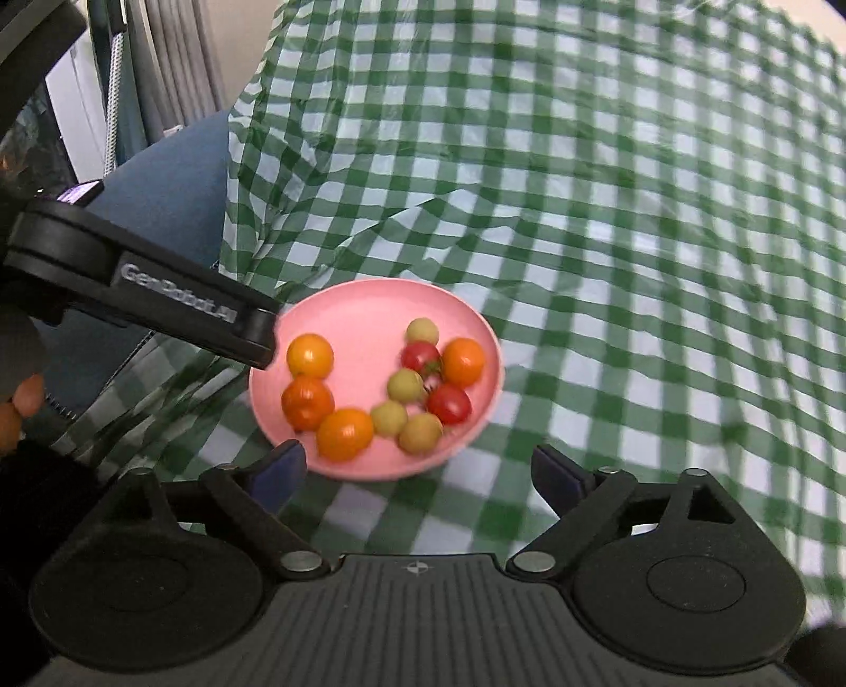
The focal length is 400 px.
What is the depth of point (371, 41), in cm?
46.1
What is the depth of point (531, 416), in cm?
29.1
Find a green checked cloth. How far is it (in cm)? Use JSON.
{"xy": [624, 179], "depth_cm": 42.9}
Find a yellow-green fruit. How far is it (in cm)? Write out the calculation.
Position in the image: (389, 416)
Opposite edges: (385, 401), (395, 436)
Size in pixels = √((395 − 385)² + (436 − 401)²) = 36 px
True size ≈ 2.5 cm
Distance from the camera = focal length × true size / size in pixels = 400 × 2.5 / 36 = 27.8 cm
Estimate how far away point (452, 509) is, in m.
0.25
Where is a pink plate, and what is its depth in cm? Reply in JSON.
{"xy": [365, 316], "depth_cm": 35.9}
